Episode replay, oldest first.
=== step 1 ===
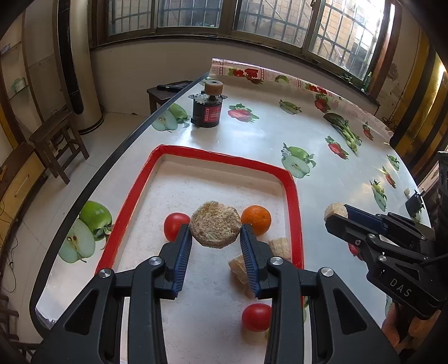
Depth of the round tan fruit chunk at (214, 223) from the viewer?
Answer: 11.1 centimeters
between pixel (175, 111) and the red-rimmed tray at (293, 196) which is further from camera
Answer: Pixel (175, 111)
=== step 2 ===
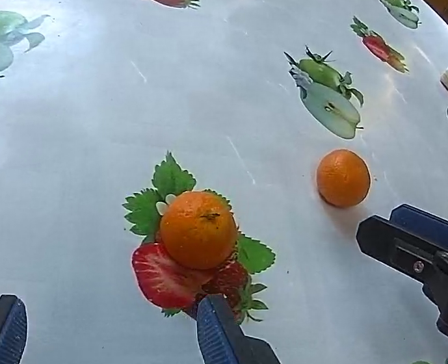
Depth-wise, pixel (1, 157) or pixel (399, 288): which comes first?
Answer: Pixel (1, 157)
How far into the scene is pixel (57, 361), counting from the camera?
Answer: 14.1 centimeters
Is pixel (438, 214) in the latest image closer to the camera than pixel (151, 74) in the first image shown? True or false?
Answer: True
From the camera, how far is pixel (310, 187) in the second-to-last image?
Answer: 27.2 centimeters
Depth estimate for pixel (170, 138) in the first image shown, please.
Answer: 29.8 centimeters
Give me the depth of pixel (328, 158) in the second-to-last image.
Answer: 33.3 centimeters
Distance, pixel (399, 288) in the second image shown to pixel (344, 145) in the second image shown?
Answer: 11.0 centimeters
